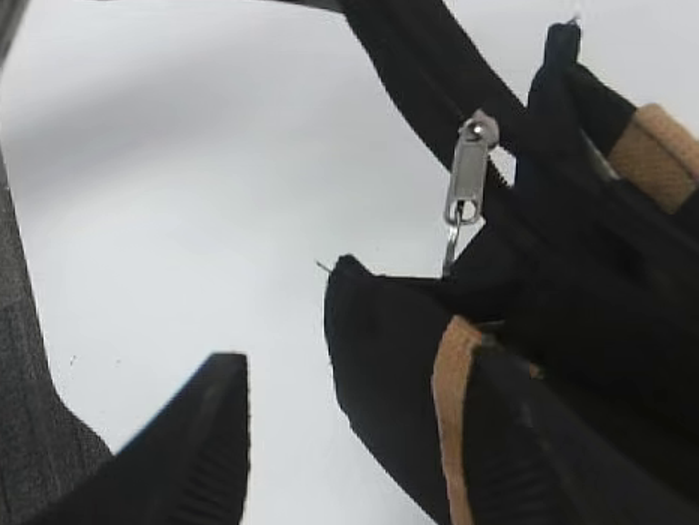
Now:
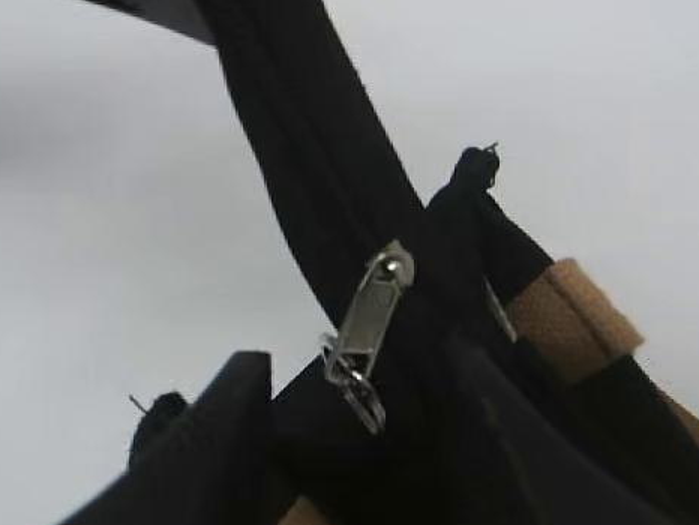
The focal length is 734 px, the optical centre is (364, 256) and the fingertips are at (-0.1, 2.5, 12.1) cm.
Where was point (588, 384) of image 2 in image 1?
[683, 210]
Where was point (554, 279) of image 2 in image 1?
[640, 123]
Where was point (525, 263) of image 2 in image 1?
[614, 114]
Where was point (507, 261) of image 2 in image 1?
[600, 116]
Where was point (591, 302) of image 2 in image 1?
[673, 136]
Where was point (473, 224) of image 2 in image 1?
[565, 89]
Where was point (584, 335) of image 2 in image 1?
[673, 167]
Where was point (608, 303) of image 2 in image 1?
[688, 135]
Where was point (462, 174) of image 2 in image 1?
[551, 50]
